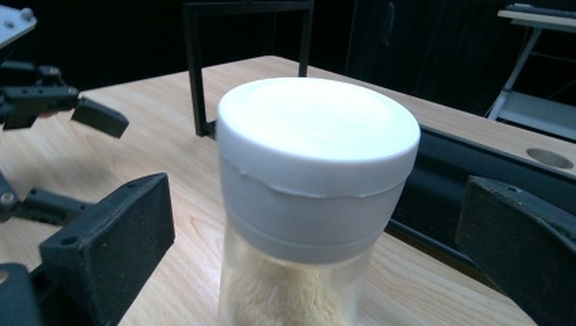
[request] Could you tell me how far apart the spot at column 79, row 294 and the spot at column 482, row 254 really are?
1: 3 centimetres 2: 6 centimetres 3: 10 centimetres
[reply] 3
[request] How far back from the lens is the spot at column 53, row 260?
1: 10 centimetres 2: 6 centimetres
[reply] 2
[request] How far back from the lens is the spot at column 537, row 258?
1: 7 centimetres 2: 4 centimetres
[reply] 1
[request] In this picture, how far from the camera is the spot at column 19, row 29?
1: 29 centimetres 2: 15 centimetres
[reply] 1
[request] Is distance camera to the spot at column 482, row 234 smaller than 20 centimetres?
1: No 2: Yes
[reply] 2
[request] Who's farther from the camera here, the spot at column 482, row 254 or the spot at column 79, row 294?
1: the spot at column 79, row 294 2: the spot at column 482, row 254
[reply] 2
